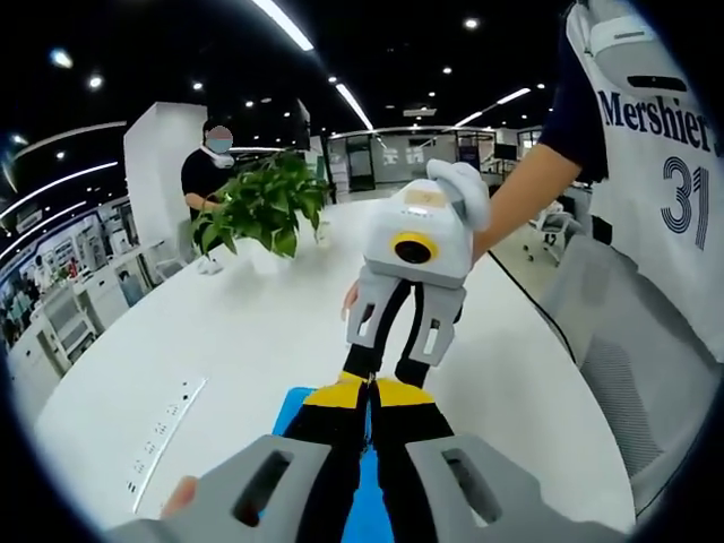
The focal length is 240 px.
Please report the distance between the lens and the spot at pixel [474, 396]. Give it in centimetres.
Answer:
24.1 cm
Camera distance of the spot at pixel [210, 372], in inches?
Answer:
12.2 in
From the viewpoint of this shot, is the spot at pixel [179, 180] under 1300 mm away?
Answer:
no
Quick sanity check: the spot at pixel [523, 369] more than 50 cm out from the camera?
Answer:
no
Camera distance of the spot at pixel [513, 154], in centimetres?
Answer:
355.7 cm
